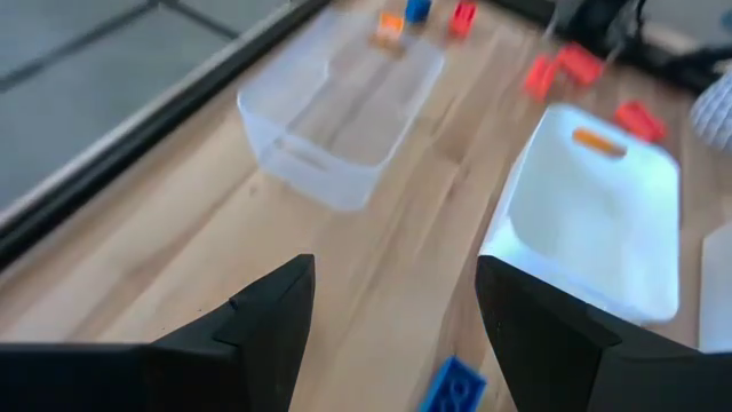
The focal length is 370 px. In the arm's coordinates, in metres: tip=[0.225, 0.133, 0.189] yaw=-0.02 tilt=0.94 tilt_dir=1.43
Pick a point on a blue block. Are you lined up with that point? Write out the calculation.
Blue block: pixel (459, 383)
Where the gripper would land if it went straight down: (339, 381)
Gap right in the picture ≈ 0.092 m
Gap up in the picture ≈ -0.001 m
Picture right, in the arm's axes = (cos(yaw), sin(yaw)) = (cos(-0.02), sin(-0.02)) = (1.000, -0.020)
Picture up, in the arm's axes = (-sin(yaw), cos(yaw)) = (0.020, 1.000)
Move = gap right × picture right + gap up × picture up = 0.092 × (1.000, -0.020) + (-0.001) × (0.020, 1.000) = (0.092, -0.003) m
Goal = tip + move = (0.225, 0.133) + (0.092, -0.003) = (0.317, 0.130) m
Length of the move = √(0.092² + (-0.003)²) = 0.092 m
Lined up (within 0.02 m)? 0.092 ≥ 0.02, so no
